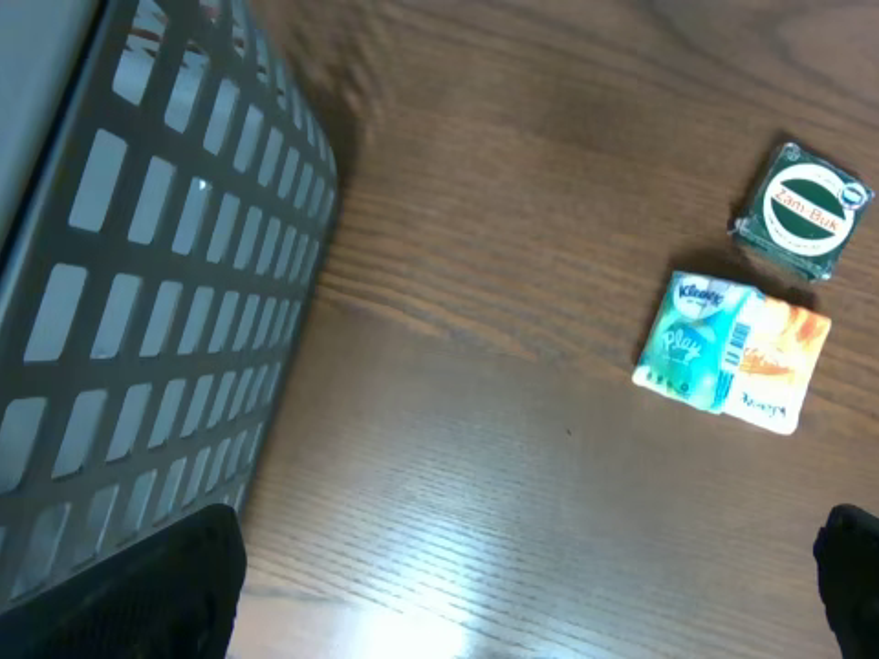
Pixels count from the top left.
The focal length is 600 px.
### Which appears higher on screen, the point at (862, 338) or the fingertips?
the point at (862, 338)

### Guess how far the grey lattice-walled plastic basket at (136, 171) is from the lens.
17.0 centimeters

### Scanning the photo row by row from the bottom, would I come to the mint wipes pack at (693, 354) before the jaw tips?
no

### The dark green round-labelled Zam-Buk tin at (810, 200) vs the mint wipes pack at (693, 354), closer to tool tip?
the mint wipes pack

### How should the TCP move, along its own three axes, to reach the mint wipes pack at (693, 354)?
right: 9.6 centimeters, down: 9.0 centimeters and forward: 22.9 centimeters

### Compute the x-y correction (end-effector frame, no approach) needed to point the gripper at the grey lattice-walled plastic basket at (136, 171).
left: 11.1 centimeters and up: 3.9 centimeters

